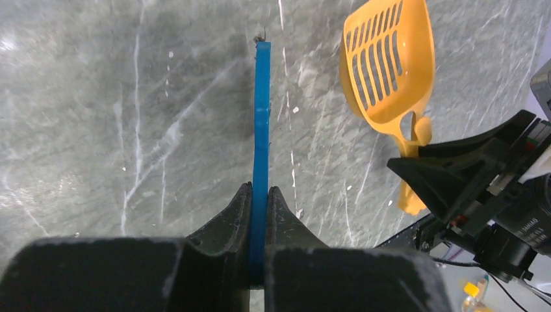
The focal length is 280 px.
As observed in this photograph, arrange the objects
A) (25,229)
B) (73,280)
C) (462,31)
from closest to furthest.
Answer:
(73,280) < (25,229) < (462,31)

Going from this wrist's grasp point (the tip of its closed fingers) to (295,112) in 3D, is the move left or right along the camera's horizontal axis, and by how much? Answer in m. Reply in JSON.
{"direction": "right", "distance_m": 0.027}

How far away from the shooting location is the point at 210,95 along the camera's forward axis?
9.27 inches

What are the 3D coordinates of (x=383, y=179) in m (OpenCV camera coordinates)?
(0.157, 0.031, 0.403)

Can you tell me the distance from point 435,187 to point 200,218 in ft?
0.731

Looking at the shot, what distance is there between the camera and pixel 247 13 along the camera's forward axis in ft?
0.754

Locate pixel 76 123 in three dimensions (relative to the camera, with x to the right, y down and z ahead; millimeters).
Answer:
(-137, -24, 193)

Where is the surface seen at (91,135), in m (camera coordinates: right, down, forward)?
(-0.132, -0.016, 0.200)

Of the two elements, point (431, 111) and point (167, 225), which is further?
point (431, 111)

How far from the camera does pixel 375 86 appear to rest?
29.3 cm

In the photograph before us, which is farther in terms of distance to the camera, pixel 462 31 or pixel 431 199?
pixel 462 31

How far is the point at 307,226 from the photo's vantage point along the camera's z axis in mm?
349

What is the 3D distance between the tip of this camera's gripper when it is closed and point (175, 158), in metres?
0.118

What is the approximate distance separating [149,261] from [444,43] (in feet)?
1.490

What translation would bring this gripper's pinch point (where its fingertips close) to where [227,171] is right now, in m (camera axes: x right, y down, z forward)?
(-0.038, -0.005, 0.117)

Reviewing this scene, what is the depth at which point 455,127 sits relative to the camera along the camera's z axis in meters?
0.466

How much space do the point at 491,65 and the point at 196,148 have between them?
506 mm

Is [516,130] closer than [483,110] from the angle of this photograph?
Yes

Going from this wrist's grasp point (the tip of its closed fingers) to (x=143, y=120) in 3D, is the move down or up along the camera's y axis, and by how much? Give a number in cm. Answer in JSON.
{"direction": "up", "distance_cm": 4.6}

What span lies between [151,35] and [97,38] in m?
0.034

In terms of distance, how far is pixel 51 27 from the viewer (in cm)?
17.1

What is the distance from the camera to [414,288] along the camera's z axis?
3.2 cm

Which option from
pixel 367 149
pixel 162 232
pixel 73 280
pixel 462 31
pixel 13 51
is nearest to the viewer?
pixel 73 280

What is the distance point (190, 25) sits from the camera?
21.1cm

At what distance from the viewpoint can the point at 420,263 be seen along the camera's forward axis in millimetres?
34

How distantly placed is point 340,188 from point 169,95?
0.234 metres

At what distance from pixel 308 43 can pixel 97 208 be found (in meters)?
0.233
